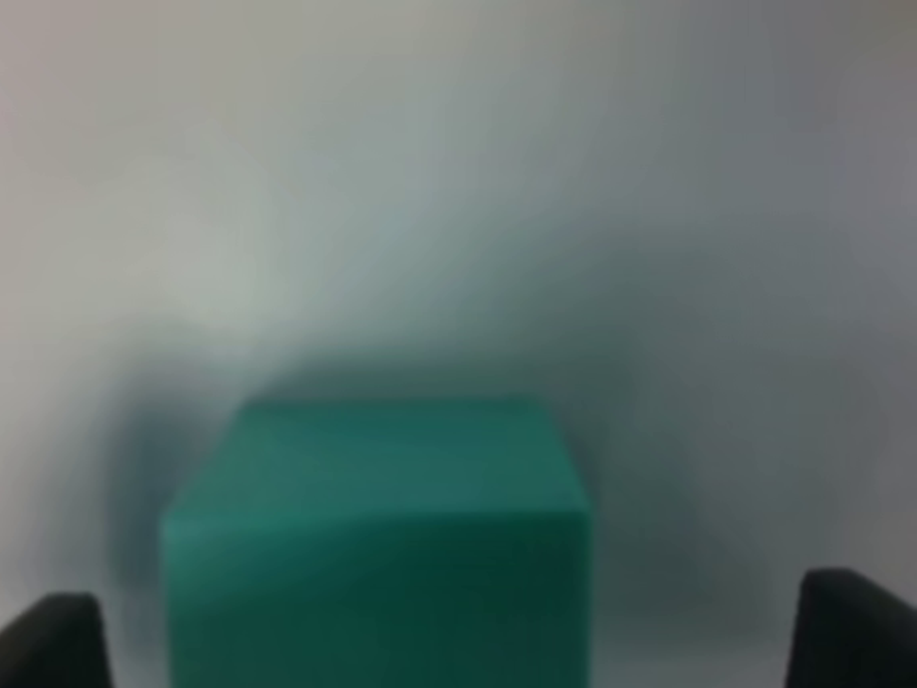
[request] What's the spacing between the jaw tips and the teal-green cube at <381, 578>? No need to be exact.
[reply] approx 2 centimetres
